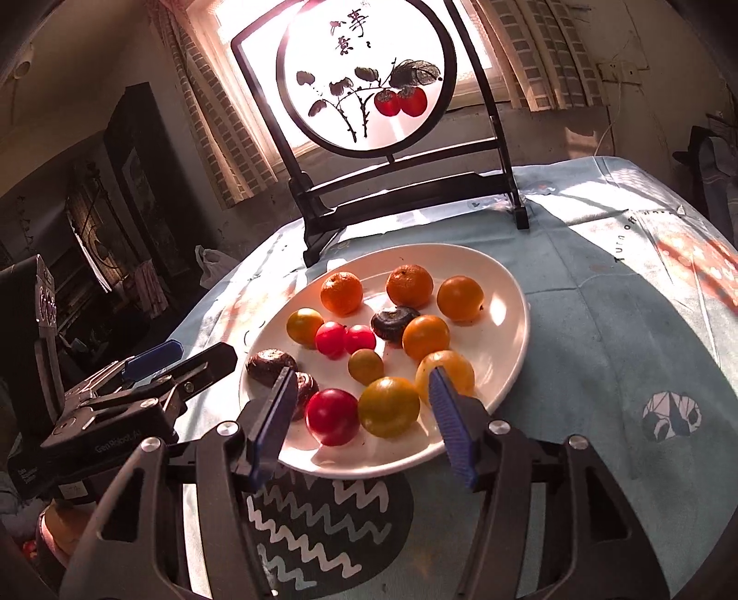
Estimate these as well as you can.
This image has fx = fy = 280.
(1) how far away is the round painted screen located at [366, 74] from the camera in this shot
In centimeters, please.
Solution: I'd estimate 31.7 centimeters.
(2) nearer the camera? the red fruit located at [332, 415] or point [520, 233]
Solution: The red fruit located at [332, 415], I think.
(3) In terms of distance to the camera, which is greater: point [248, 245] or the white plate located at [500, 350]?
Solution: Point [248, 245] is the farther one.
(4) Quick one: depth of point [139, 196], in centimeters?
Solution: It's about 126.7 centimeters away.
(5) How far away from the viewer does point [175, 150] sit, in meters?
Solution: 1.200 meters or so.
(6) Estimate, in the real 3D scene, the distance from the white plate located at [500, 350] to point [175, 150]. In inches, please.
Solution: It's about 71.4 inches.
